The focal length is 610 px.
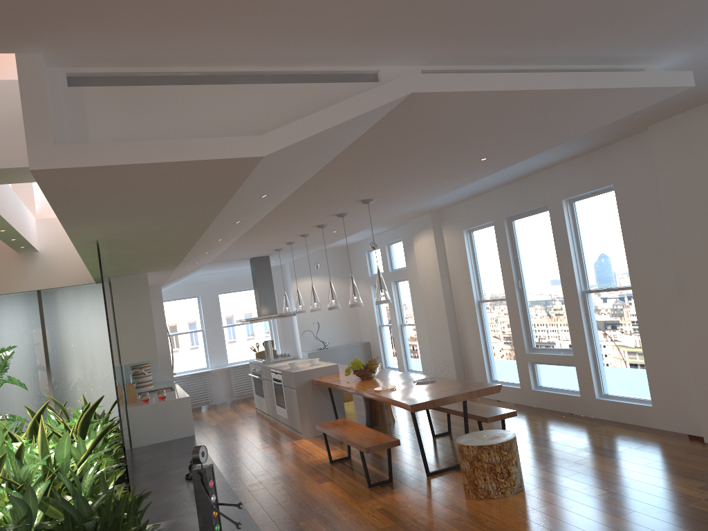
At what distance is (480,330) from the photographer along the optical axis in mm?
8409

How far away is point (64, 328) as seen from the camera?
719cm

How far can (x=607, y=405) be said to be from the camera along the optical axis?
6.30 m

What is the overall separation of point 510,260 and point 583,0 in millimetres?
5189

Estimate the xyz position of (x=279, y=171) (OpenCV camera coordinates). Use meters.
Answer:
(-0.39, -0.50, 3.23)

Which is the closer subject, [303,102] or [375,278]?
[303,102]

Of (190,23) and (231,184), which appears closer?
(190,23)

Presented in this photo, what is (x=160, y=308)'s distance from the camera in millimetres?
9345

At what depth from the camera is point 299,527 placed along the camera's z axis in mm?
4570

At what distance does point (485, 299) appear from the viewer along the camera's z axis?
8.38 m

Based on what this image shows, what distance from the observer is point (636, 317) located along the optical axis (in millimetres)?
5901

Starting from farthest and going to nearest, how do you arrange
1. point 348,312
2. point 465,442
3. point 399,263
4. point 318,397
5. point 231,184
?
point 348,312
point 399,263
point 318,397
point 465,442
point 231,184

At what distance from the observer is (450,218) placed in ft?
28.7

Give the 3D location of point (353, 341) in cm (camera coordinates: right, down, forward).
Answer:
(-1, 155, 1255)

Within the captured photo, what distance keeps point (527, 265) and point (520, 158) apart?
2.75 metres

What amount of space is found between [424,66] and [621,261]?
390 centimetres

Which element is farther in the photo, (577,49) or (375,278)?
(375,278)

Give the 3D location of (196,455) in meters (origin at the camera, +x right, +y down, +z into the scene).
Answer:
(-0.89, 1.07, 3.44)

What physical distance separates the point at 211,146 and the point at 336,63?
0.75 metres

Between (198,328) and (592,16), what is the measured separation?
34.7 ft

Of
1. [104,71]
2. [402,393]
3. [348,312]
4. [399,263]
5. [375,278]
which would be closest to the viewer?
[104,71]

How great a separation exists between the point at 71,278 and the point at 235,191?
192 inches

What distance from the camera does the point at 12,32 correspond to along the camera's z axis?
211cm
